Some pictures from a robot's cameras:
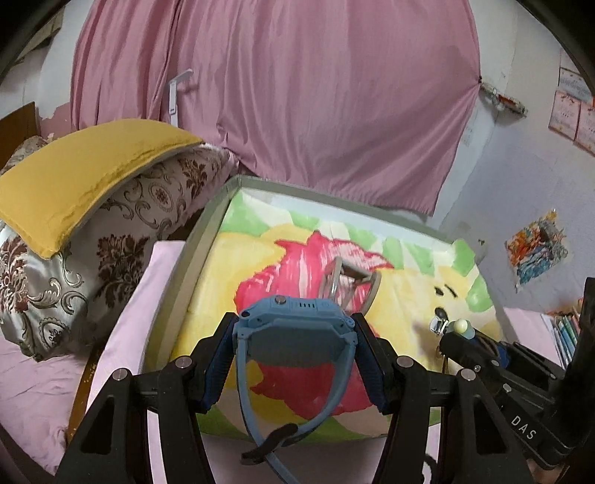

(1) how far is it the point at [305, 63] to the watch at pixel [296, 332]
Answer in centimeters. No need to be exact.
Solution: 112 centimeters.
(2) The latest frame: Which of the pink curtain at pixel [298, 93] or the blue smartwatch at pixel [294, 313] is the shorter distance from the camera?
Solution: The blue smartwatch.
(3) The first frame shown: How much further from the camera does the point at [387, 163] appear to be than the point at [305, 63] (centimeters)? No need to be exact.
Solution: 32 centimeters.
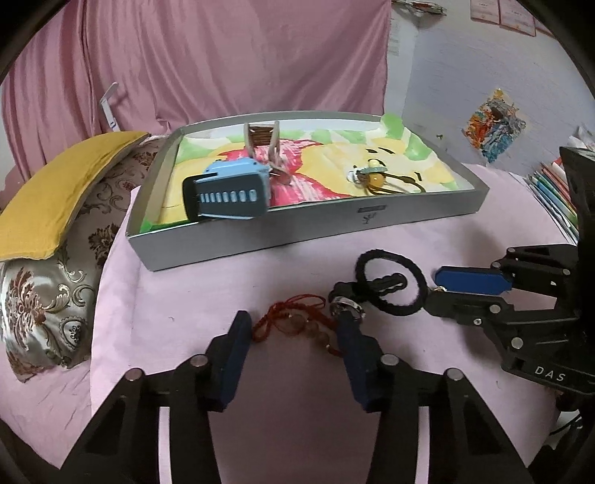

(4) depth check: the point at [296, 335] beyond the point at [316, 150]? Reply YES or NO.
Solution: NO.
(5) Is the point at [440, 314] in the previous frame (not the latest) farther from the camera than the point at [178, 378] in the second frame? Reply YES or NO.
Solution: YES.
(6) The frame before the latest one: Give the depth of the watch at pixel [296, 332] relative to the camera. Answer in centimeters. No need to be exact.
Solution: 9 centimeters.
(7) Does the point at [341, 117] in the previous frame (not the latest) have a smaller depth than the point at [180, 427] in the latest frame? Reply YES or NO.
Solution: NO.
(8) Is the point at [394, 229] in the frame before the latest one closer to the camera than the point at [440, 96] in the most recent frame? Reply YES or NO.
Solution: YES.
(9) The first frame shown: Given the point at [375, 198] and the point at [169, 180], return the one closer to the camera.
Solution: The point at [169, 180].
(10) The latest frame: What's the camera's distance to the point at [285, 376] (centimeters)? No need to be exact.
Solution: 10 centimeters.
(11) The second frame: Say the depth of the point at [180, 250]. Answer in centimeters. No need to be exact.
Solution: 13 centimeters.
